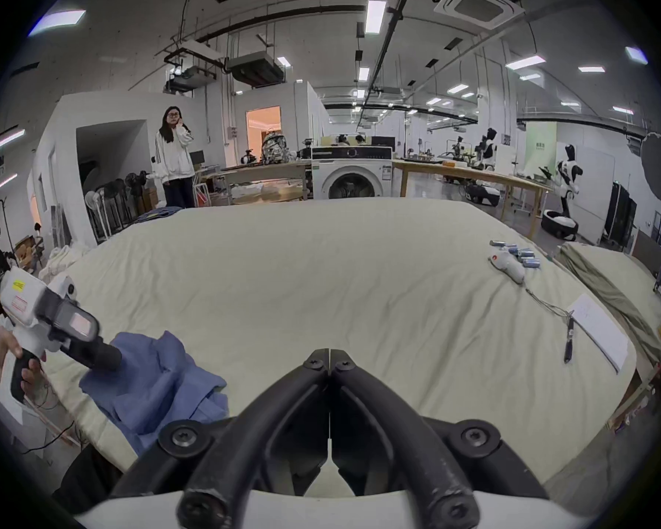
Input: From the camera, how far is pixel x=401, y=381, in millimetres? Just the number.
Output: 226
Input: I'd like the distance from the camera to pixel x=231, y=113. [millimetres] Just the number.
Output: 4789
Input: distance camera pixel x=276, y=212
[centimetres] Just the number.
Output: 87.7
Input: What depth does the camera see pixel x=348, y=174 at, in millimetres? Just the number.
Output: 1436
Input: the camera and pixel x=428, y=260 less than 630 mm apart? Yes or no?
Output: Yes
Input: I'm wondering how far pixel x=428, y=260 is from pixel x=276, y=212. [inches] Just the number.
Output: 26.0
